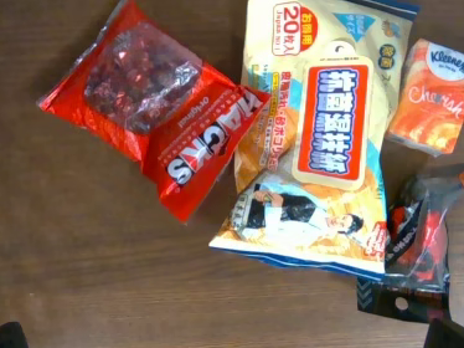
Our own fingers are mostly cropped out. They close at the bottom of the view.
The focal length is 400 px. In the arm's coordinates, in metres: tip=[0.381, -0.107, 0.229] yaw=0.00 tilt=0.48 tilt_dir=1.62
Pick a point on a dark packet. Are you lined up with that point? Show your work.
Dark packet: at (408, 297)
Where the gripper would land: (234, 253)
Error right in the image ≈ 0.138 m
Error up in the image ≈ -0.037 m
Image right, in the arm's axes = (cos(yaw), sin(yaw)) = (cos(0.00), sin(0.00)) = (1.000, 0.000)
Image up, in the arm's axes = (-sin(yaw), cos(yaw)) = (0.000, 1.000)
Move = error right * image right + error up * image up = 0.138 * (1.000, 0.000) + (-0.037) * (0.000, 1.000) = (0.138, -0.037) m
Goal = tip + move = (0.381, -0.107) + (0.138, -0.037) = (0.519, -0.144) m
Length of the move = sqrt(0.138^2 + (-0.037)^2) = 0.143 m
Lined up (within 0.02 m)? 0.143 >= 0.02, so no
